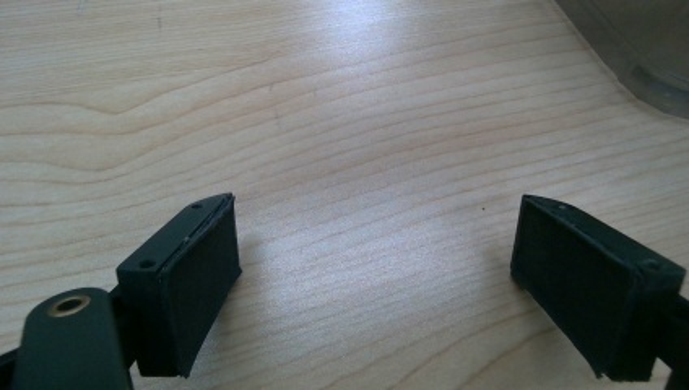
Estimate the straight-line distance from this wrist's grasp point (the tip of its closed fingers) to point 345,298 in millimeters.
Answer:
28

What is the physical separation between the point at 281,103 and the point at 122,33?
82mm

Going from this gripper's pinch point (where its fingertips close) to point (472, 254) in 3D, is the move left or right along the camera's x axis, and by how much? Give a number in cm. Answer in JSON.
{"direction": "right", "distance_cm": 2.8}

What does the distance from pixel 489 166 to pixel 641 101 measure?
70 millimetres

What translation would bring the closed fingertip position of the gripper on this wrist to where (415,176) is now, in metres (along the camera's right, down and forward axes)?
(0.014, -0.014, 0.003)

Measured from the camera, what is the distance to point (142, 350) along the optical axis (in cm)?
6.4

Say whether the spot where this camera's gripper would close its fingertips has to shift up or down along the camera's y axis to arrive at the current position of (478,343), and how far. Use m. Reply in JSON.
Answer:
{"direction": "down", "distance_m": 0.032}

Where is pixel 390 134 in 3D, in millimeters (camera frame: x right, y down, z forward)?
(16, -22, 124)

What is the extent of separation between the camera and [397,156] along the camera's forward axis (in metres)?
0.12

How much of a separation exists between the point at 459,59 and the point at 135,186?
12.9cm

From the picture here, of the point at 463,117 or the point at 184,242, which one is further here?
the point at 463,117

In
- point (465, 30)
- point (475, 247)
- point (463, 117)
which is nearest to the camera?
point (475, 247)

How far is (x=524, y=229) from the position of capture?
0.274 feet

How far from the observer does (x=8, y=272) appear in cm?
10.0

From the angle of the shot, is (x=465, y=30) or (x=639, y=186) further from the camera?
(x=465, y=30)

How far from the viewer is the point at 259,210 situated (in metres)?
0.11

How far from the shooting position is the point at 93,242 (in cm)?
10.5

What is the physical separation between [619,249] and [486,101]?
8.5cm

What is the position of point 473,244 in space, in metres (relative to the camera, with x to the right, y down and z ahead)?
(0.039, 0.015, 0.105)

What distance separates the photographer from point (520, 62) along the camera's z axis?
0.466ft

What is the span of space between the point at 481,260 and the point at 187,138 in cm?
10.4

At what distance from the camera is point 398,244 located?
0.345ft

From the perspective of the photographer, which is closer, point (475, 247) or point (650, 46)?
point (475, 247)

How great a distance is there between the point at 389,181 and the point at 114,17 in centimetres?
14.3

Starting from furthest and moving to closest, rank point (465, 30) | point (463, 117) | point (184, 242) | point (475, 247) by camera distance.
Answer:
point (465, 30)
point (463, 117)
point (475, 247)
point (184, 242)

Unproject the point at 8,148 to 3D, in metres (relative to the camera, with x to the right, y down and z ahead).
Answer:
(-0.115, -0.016, 0.120)

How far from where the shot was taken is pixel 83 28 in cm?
15.0
